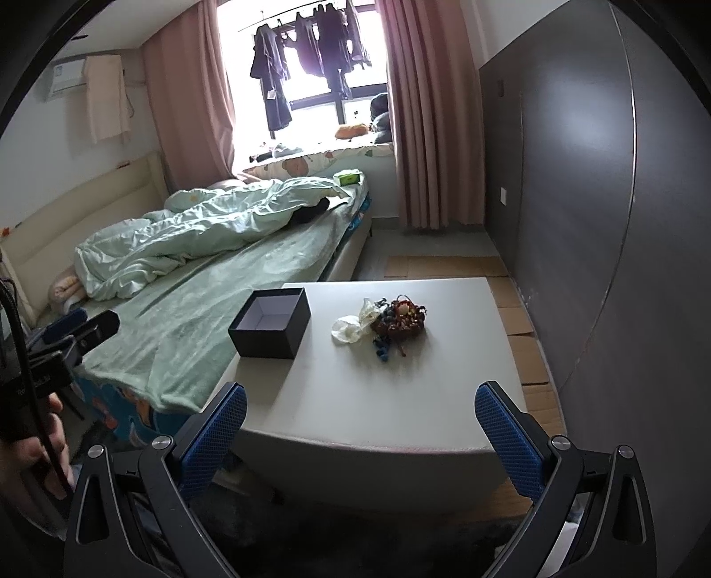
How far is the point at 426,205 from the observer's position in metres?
1.657

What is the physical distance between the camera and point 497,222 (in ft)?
4.648

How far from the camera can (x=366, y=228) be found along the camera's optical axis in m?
1.638

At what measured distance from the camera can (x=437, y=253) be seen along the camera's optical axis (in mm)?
1559

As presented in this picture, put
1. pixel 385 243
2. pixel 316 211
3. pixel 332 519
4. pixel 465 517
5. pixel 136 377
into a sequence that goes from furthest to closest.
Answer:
pixel 385 243
pixel 316 211
pixel 332 519
pixel 465 517
pixel 136 377

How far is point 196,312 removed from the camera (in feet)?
1.796

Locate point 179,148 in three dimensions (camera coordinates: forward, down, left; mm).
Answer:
(1676, -1340, 1534)

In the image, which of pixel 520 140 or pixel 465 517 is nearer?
pixel 465 517

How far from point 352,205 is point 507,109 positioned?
93.0 centimetres

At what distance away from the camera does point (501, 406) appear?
0.083 m

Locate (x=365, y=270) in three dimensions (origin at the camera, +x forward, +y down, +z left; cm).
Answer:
(150.5, -19.4, -3.3)

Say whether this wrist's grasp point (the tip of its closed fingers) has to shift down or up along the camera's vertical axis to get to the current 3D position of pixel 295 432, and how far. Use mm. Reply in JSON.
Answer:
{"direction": "down", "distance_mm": 113}

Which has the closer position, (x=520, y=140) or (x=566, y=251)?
(x=566, y=251)

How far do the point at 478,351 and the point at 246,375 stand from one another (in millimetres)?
343

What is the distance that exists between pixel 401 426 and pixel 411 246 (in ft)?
4.916

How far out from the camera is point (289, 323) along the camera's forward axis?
0.391 m

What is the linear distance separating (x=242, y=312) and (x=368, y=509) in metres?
0.505

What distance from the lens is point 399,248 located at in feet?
5.466

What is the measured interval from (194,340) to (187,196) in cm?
136.4

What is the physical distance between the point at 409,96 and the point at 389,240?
3.168ft

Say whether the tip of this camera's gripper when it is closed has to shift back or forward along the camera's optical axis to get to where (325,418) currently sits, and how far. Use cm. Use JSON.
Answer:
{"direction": "forward", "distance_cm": 17.9}

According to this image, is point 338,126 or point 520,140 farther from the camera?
point 338,126

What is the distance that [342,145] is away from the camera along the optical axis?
183.6 cm

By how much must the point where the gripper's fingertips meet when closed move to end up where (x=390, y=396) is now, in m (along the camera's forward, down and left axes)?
(0.196, 0.076, -0.038)

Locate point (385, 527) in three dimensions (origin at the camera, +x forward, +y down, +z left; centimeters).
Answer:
(47.8, 51.0, -6.0)

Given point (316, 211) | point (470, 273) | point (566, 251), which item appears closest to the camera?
point (566, 251)

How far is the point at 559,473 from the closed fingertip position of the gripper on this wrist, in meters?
0.097
